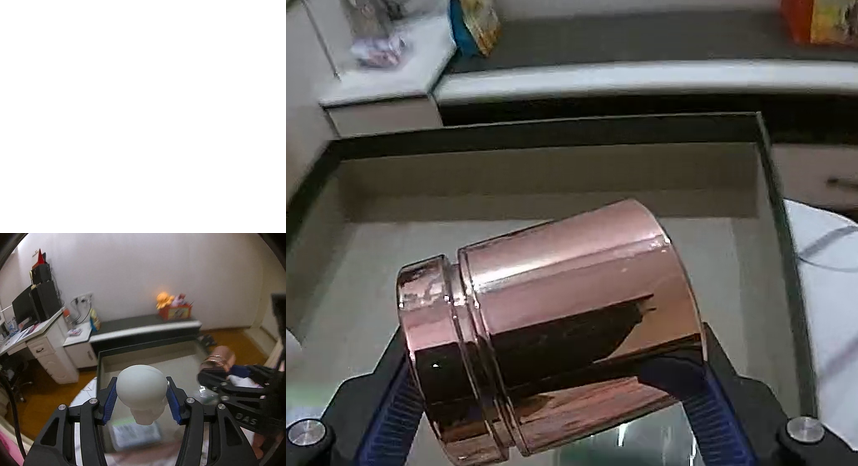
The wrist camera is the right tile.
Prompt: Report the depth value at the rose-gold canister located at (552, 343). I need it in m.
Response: 0.079 m

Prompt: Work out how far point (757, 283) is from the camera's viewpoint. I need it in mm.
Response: 238 mm

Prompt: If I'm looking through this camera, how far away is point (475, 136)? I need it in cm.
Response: 29.2 cm

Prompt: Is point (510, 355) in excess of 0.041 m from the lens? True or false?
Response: True

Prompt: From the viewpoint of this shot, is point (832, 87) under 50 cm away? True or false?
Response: False

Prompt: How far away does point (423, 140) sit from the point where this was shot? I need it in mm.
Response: 299 mm

